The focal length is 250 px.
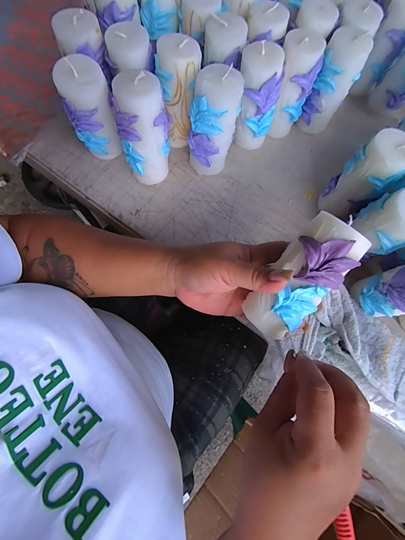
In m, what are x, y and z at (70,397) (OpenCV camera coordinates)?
(-0.098, 0.095, 0.186)

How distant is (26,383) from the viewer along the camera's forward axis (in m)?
0.164

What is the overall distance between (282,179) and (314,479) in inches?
13.01

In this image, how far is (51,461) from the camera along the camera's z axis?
0.516 ft

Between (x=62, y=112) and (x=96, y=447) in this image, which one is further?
(x=62, y=112)

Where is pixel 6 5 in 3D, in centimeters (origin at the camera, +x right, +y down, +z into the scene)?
(-30.3, -40.8, 38.7)

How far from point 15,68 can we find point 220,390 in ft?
1.926

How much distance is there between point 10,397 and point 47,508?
65 millimetres

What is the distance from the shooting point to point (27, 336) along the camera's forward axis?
17.3cm

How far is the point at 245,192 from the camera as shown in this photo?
34.2 centimetres

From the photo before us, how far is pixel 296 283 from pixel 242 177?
206 mm

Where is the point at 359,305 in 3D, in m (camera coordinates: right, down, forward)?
(0.185, 0.042, 0.296)

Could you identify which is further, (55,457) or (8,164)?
(8,164)

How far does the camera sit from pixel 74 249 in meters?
0.256

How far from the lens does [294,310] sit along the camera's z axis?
0.205 metres

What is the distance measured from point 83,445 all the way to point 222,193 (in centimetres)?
30.1

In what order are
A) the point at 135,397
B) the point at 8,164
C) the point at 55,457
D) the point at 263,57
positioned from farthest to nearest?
the point at 8,164
the point at 263,57
the point at 135,397
the point at 55,457

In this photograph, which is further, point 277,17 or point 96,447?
point 277,17

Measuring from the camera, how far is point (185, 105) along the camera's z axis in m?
0.299

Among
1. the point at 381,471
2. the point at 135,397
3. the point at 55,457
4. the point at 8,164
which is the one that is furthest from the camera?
the point at 8,164

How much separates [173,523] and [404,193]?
328 mm

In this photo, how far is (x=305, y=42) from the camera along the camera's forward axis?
0.905 ft

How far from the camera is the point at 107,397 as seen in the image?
0.652 ft
